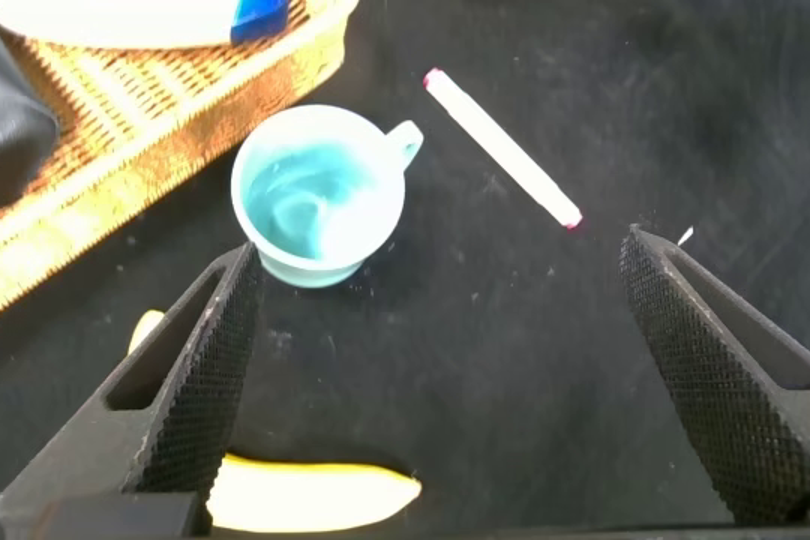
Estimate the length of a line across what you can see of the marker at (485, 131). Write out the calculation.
Physical size: about 15.8 cm
Endpoints: (427, 73), (578, 224)
Size in pixels = sqrt((578 - 427)^2 + (224 - 73)^2) = 214 px
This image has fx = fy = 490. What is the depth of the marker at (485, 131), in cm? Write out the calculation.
Depth = focal length * physical size / size in pixels = 490 * 15.8 / 214 = 36.2 cm
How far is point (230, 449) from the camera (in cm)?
27.9
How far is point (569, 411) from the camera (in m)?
0.331
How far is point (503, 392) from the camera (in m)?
0.322
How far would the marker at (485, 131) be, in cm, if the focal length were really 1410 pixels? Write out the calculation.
Depth = focal length * physical size / size in pixels = 1410 * 15.8 / 214 = 104.1 cm
